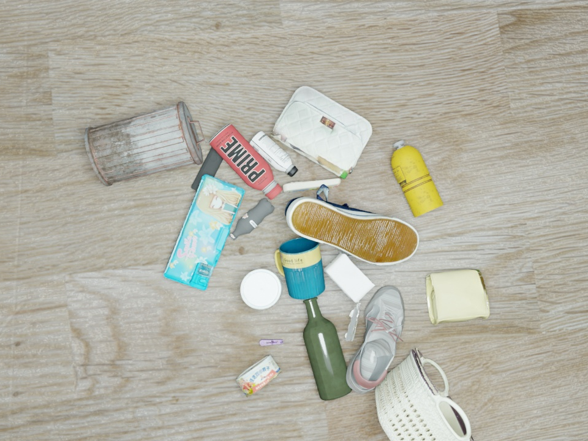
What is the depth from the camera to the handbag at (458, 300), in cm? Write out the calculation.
Edges: (427, 299), (486, 292)
Real size across the line of sight ≈ 12.9 cm
Apparent size = √((486 - 427)² + (299 - 292)²) = 59 px
Focal length ≈ 560 px
Distance from the camera = focal length × real size / apparent size = 560 × 12.9 / 59 = 122.4 cm
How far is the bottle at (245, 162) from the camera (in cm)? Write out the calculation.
Edges: (218, 132), (277, 195)
Real size across the line of sight ≈ 18.2 cm
Apparent size = √((277 - 218)² + (195 - 132)²) = 86 px
Distance from the camera = focal length × real size / apparent size = 560 × 18.2 / 86 = 118.5 cm
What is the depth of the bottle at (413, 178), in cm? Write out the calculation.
Edges: (397, 141), (429, 211)
Real size across the line of sight ≈ 16.7 cm
Apparent size = √((429 - 397)² + (211 - 141)²) = 77 px
Distance from the camera = focal length × real size / apparent size = 560 × 16.7 / 77 = 121.5 cm
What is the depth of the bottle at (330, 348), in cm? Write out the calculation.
Edges: (310, 298), (337, 398)
Real size across the line of sight ≈ 21.4 cm
Apparent size = √((337 - 310)² + (398 - 298)²) = 104 px
Distance from the camera = focal length × real size / apparent size = 560 × 21.4 / 104 = 115.2 cm
